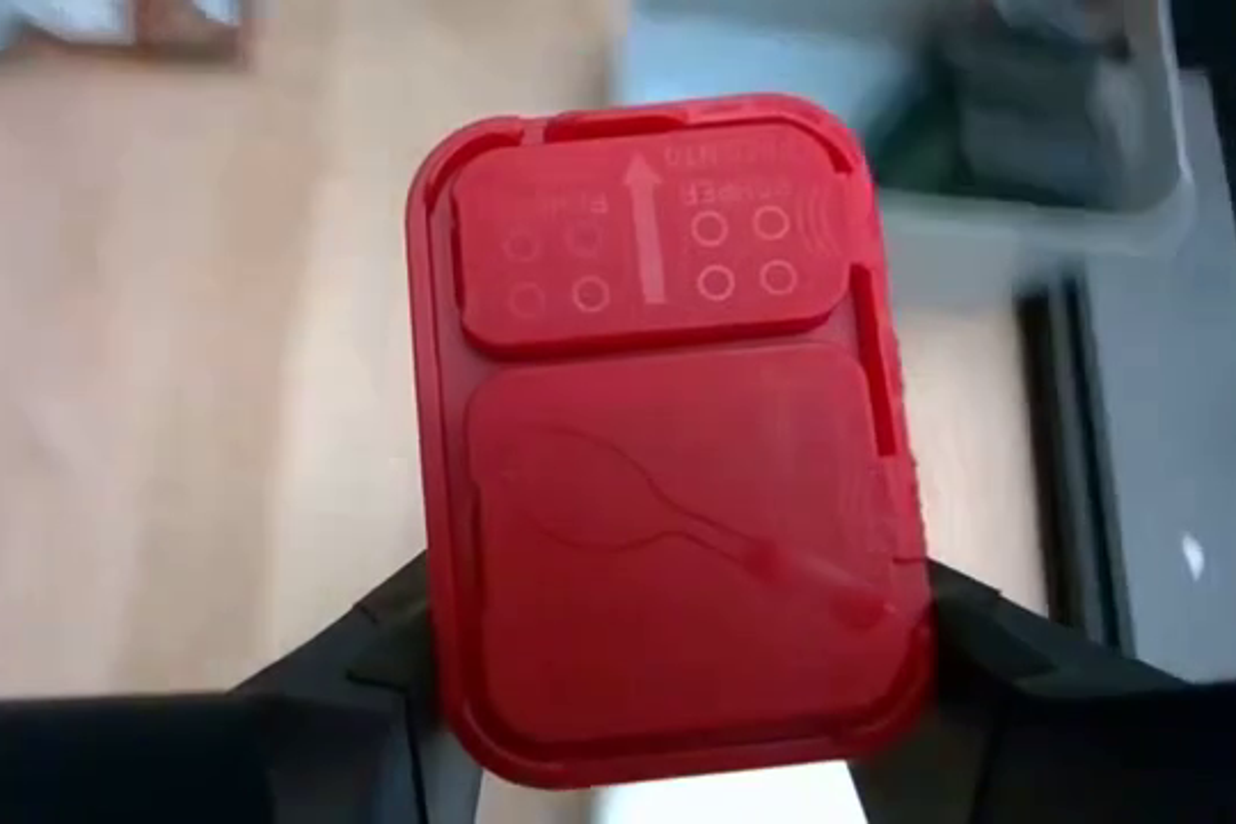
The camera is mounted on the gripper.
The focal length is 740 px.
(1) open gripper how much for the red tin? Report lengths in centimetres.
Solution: 4.7 cm
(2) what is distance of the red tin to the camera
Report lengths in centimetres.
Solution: 7.1 cm
